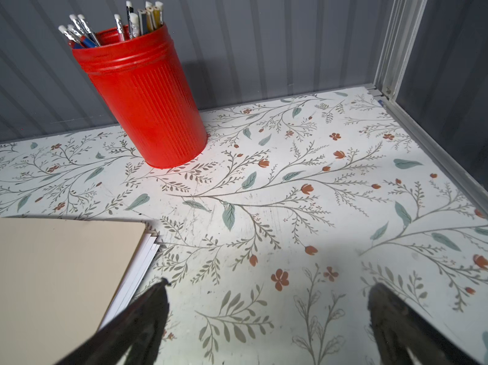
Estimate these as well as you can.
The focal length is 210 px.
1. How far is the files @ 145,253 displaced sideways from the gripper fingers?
Left by 131 mm.
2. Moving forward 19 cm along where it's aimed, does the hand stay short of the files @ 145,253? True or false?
False.
